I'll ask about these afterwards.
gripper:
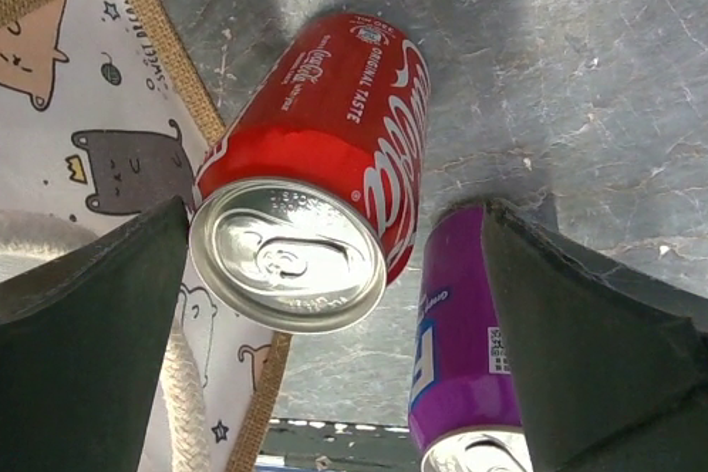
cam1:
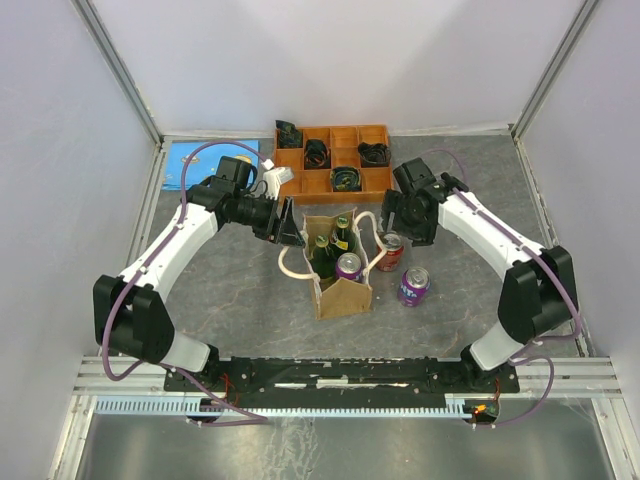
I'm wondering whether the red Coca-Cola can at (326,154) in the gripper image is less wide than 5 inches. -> yes
